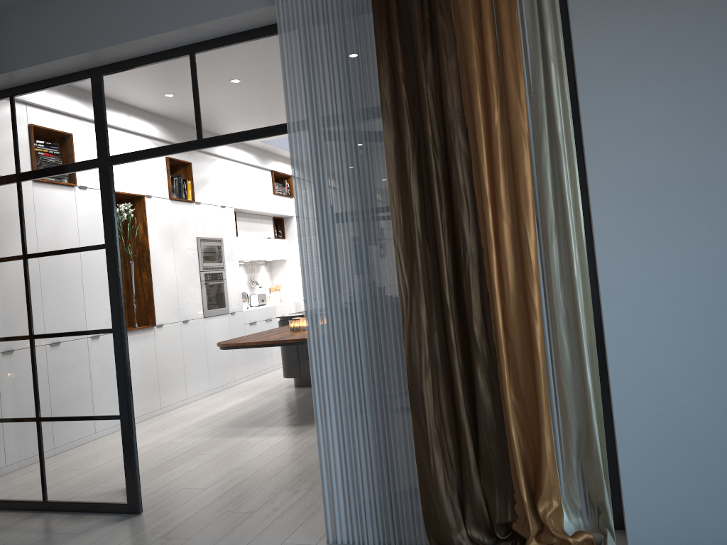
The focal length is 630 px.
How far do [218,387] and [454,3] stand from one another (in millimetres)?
6205

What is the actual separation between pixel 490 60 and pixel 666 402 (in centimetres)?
165

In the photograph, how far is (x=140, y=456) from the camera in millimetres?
5089

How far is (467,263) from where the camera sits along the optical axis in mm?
2784

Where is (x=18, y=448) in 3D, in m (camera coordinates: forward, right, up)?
(4.04, -2.22, -1.24)

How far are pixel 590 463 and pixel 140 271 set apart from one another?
5.49 m

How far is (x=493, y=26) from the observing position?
2801 millimetres

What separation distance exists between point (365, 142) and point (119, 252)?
1738 millimetres

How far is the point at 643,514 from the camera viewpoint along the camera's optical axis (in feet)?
8.77

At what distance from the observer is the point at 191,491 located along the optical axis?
4.08 m

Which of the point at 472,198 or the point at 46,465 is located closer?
the point at 472,198

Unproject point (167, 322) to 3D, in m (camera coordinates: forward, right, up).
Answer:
(7.08, -2.21, -0.75)

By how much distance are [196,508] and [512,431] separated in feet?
6.87

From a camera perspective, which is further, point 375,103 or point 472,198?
point 375,103

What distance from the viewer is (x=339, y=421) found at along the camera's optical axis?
305 cm

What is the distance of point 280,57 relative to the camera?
125 inches

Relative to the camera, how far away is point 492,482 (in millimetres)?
2740

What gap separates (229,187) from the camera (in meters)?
8.70

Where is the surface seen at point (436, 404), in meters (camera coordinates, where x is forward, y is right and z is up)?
(2.76, 0.32, -0.65)

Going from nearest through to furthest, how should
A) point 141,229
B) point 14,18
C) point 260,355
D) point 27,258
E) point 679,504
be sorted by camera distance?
point 679,504 < point 14,18 < point 27,258 < point 141,229 < point 260,355

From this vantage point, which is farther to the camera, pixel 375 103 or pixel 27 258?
pixel 27 258

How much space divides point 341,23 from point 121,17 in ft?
4.41

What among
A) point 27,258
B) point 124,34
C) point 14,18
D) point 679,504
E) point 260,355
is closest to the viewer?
point 679,504
